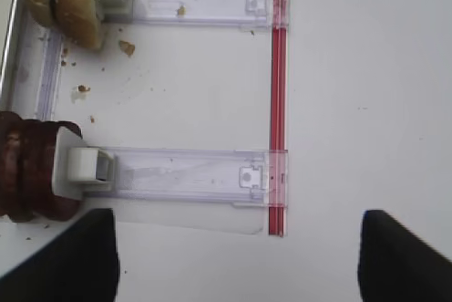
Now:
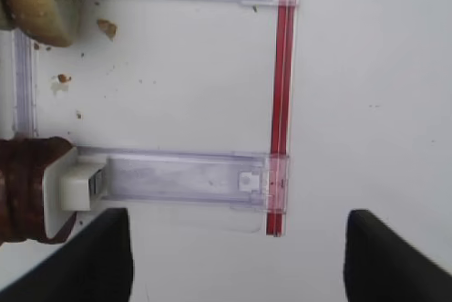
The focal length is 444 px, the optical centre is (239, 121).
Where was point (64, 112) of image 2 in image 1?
[79, 117]
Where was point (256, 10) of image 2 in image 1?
[253, 34]
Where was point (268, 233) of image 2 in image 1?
[270, 233]
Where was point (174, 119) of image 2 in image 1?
[179, 123]
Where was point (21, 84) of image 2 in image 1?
[45, 94]
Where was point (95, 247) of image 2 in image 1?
on the gripper
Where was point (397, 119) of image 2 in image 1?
[384, 119]
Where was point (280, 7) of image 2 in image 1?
[273, 30]
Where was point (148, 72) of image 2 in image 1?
[158, 82]
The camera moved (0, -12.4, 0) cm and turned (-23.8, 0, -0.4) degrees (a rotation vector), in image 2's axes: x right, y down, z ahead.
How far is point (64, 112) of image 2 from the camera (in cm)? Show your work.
Same point in image 1: (79, 117)
Lens distortion: small
Corrected for the turn = (79, 117) rotated by (23.8, 0, 0.4) degrees = (64, -81)
Disparity in y = -81 - 112 = -193 px
Pixels from centre = -81 - 121 = -202 px
Depth = (focal length * move down - pixels from centre * move ahead) / disparity = (444 * (-12.4) - (-202) * 0) / (-193) = (-5505.6 - 0) / (-193) = -5505.6 / (-193) = 28.5 cm
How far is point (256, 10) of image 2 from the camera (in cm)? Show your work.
Same point in image 1: (253, 34)
Lens distortion: small
Corrected for the turn = (253, 34) rotated by (23.8, 0, 0.4) degrees = (257, -188)
Disparity in y = -188 - 10 = -198 px
Pixels from centre = -188 - 121 = -309 px
Depth = (focal length * move down - pixels from centre * move ahead) / disparity = (444 * (-12.4) - (-309) * 0) / (-198) = (-5505.6 - 0) / (-198) = -5505.6 / (-198) = 27.8 cm
